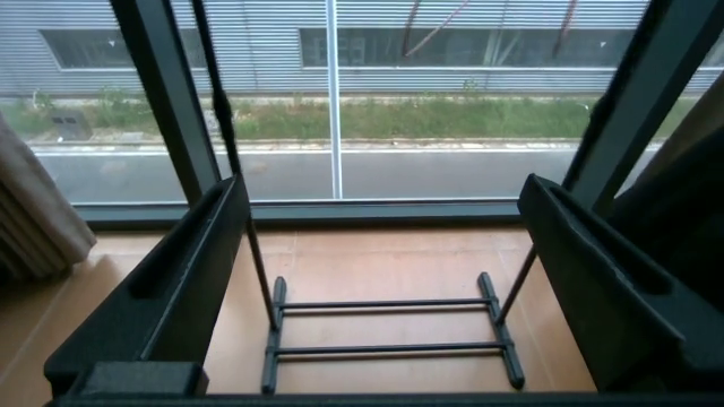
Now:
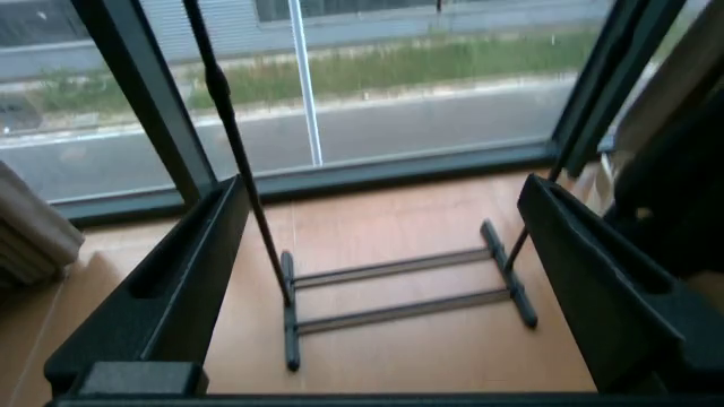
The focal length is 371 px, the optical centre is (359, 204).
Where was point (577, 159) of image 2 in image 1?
hidden
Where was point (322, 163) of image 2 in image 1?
[340, 198]
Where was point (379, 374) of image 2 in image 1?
out of view
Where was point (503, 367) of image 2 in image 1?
out of view
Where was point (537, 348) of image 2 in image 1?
out of view
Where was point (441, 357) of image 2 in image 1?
hidden
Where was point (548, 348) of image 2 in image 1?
out of view
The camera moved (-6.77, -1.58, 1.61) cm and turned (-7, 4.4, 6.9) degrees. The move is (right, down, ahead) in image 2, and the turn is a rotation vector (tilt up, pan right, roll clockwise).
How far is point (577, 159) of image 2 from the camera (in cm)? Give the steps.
Same point in image 1: hidden, so can't triangulate
Estimated depth ≈ 157.7 cm
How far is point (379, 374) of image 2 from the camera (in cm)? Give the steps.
Same point in image 1: out of view, so can't triangulate
Estimated depth ≈ 110.7 cm
